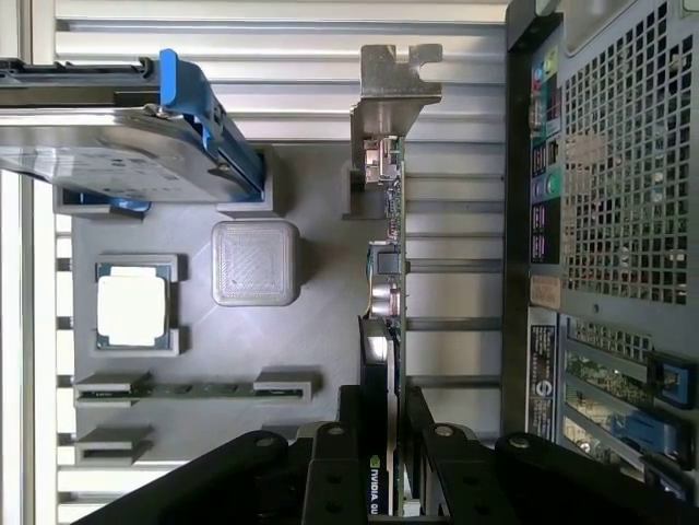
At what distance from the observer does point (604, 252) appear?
0.630 ft

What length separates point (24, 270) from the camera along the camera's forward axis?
0.29m

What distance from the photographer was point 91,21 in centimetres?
28.5

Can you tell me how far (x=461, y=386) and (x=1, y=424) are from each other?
313 mm

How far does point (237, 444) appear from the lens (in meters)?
0.10

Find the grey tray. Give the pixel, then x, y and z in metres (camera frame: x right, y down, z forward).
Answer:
(316, 339), at (-0.022, 0.047, 0.284)

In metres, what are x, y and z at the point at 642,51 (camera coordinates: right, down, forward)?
(0.115, -0.085, 0.168)

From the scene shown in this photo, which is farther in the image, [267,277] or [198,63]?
[198,63]

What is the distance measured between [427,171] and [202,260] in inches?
6.28

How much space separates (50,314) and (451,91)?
12.10 inches

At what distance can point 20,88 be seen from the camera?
0.434 feet

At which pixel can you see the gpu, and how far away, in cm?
[384, 273], 16.4 cm

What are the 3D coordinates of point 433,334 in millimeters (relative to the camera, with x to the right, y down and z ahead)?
(56, 45, 290)

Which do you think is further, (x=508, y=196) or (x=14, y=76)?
(x=508, y=196)

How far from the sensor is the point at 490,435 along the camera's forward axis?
0.29 m

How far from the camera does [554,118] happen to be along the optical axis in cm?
23.8

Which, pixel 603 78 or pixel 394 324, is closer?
pixel 394 324

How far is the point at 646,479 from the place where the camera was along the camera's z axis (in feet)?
0.53

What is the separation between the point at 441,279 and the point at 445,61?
0.476 ft
